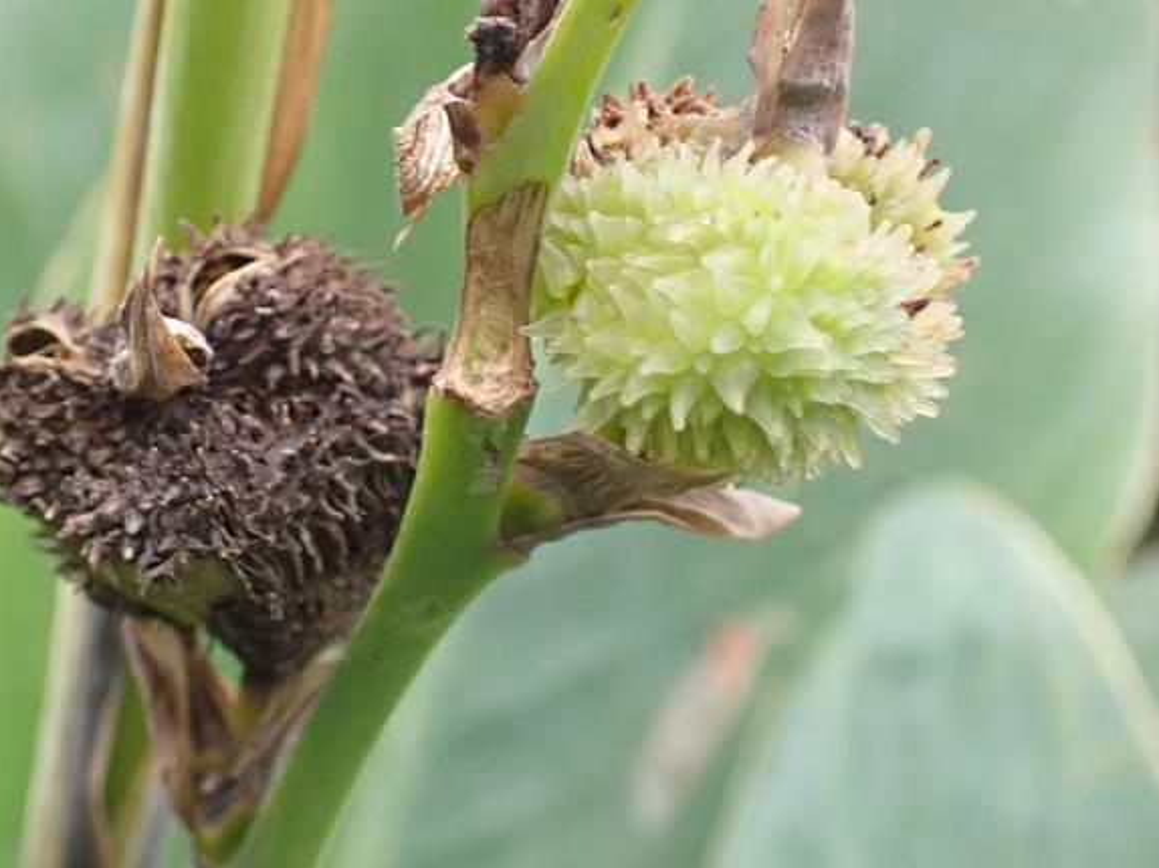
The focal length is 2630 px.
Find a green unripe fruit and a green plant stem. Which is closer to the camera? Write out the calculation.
Green unripe fruit: pixel (750, 293), depth ≈ 15.3 cm
Green plant stem: pixel (348, 725), depth ≈ 17.6 cm
Compare the depths: 15.3 < 17.6
Answer: green unripe fruit
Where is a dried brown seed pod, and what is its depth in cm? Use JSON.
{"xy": [219, 441], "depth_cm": 17.1}
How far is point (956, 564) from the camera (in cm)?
30.7
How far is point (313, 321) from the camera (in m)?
0.173
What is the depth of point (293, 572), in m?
0.172
